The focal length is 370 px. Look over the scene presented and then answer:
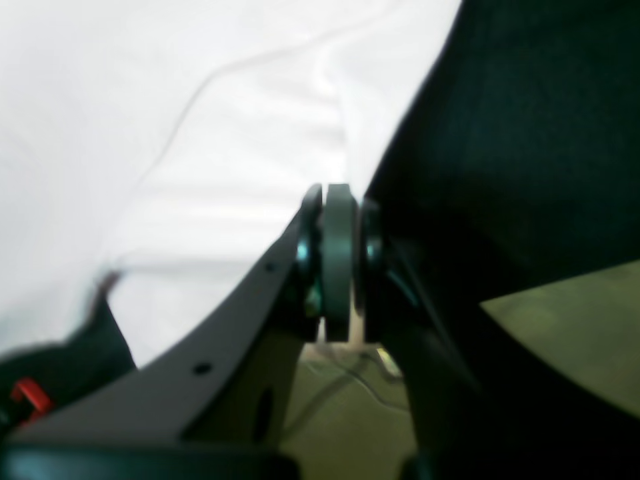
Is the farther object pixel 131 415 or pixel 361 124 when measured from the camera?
pixel 361 124

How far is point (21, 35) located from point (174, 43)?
0.10m

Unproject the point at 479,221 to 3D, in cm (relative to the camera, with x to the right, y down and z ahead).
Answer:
(6.0, -0.7, 13.2)

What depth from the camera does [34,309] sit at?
0.26 metres

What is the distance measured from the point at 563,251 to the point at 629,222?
0.02 metres

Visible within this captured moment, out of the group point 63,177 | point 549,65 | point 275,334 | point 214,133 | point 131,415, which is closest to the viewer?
point 131,415

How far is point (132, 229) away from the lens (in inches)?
7.44

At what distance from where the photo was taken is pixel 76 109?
195 millimetres

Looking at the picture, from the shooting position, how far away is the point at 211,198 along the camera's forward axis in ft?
0.53

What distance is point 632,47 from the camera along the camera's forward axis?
10.1 centimetres

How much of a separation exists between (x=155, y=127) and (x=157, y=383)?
15.2cm

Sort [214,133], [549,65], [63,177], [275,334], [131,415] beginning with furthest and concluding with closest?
[63,177] → [214,133] → [549,65] → [275,334] → [131,415]

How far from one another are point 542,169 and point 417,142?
0.04 metres

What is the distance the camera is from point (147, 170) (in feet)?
0.60

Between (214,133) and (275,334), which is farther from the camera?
(214,133)

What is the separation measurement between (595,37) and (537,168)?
41 millimetres

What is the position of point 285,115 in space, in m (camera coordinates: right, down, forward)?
(-0.012, -0.046, 0.136)

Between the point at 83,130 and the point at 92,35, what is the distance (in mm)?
46

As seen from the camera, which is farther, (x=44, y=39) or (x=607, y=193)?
(x=44, y=39)

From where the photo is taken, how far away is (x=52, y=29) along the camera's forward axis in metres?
0.19

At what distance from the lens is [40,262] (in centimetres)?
24.4

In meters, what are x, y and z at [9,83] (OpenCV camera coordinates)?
(-0.166, -0.084, 0.208)

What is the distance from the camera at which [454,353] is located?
59 mm
